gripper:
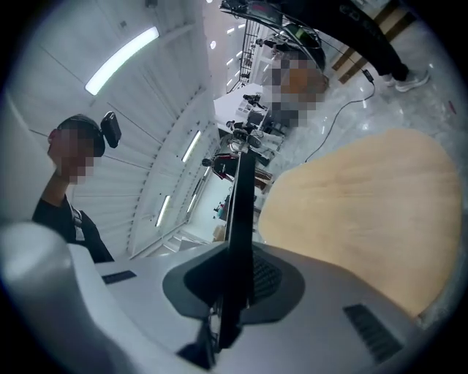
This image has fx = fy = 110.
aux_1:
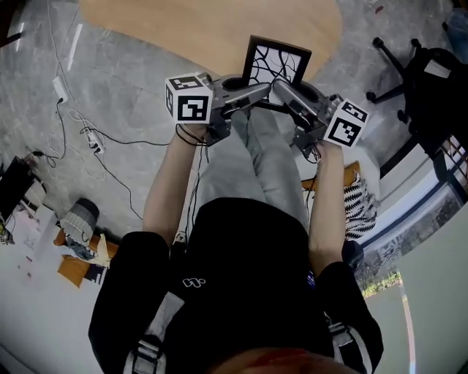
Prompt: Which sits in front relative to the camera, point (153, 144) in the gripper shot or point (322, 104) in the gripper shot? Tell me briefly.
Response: Should be point (322, 104) in the gripper shot.

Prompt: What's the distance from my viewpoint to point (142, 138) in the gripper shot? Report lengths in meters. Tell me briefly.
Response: 1.63 meters, roughly.

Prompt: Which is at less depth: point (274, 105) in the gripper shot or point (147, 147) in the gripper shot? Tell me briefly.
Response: Point (147, 147) in the gripper shot is closer.

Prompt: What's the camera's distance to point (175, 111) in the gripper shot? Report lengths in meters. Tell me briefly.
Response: I'd say 2.09 meters.

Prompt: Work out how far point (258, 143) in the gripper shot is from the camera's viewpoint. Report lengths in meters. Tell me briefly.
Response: Close to 2.63 meters.

